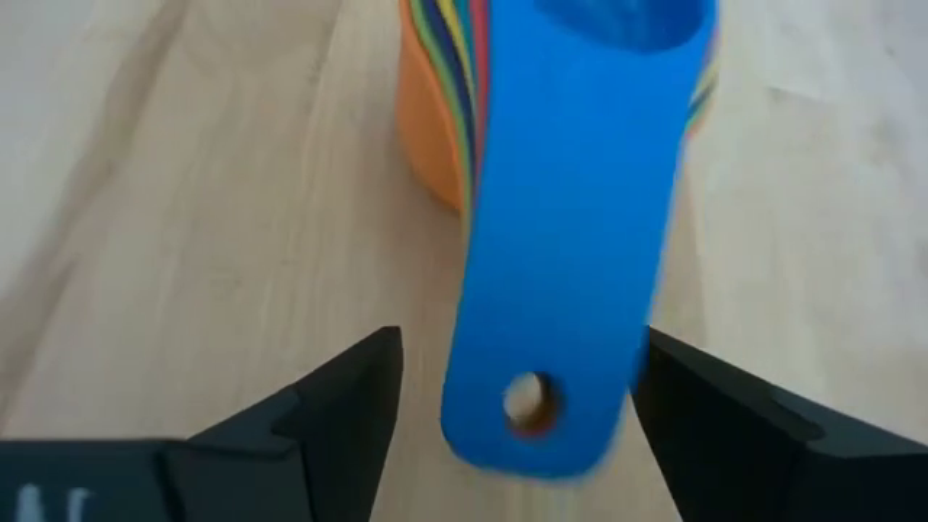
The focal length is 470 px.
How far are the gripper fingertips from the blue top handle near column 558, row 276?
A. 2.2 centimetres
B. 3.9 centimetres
B
